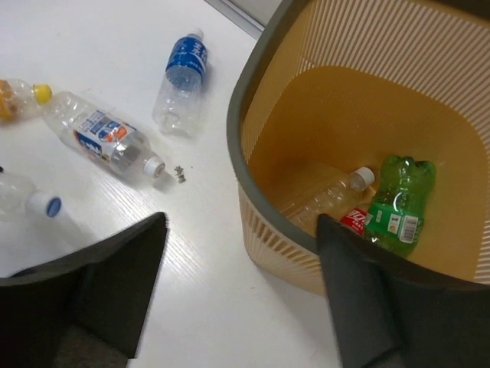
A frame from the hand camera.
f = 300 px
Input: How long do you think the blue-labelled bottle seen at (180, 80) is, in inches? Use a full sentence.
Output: Measured end to end, the blue-labelled bottle seen at (180, 80) is approximately 7.3 in.
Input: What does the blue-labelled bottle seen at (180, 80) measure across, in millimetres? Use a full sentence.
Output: Edge to edge, the blue-labelled bottle seen at (180, 80) spans 68 mm.
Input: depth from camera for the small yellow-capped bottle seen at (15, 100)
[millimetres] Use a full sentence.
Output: The small yellow-capped bottle seen at (15, 100) sits 473 mm from the camera.
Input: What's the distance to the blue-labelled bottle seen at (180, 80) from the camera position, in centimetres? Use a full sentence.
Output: The range from the camera to the blue-labelled bottle seen at (180, 80) is 51.5 cm.
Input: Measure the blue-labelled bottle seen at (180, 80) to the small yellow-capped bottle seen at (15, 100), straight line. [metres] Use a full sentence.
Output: distance from the blue-labelled bottle seen at (180, 80) to the small yellow-capped bottle seen at (15, 100) is roughly 0.260 m
